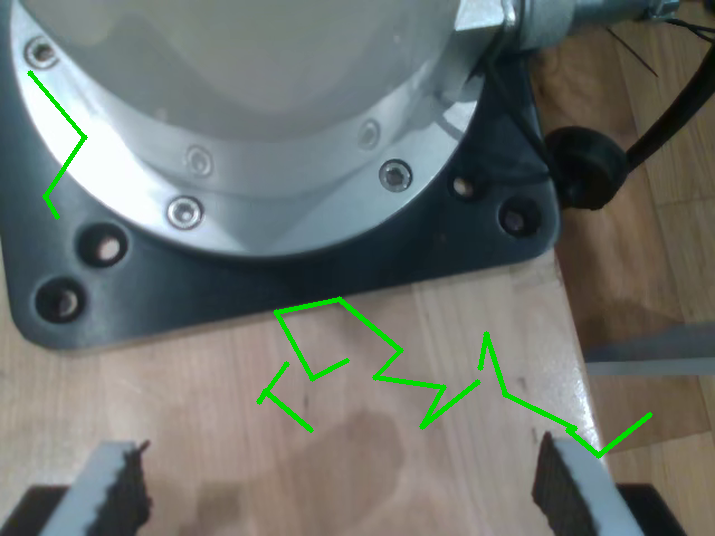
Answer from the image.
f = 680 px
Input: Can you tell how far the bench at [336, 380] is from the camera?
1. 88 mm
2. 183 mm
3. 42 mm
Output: 2.
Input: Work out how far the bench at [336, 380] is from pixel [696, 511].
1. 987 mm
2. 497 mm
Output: 1.
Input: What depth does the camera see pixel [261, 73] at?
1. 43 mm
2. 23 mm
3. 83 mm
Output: 3.
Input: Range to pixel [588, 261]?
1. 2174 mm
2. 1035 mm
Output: 2.
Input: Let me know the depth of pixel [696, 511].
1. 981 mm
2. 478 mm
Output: 1.
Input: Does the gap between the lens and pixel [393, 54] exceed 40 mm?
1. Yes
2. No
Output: 1.
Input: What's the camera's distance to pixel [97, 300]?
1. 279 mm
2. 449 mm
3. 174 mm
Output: 3.
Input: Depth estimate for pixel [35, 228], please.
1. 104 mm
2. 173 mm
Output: 2.
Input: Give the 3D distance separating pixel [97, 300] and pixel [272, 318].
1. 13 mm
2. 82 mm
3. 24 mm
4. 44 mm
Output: 4.
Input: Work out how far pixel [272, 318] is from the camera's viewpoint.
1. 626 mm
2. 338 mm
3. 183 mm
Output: 3.
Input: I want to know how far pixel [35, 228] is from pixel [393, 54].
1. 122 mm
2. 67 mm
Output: 1.
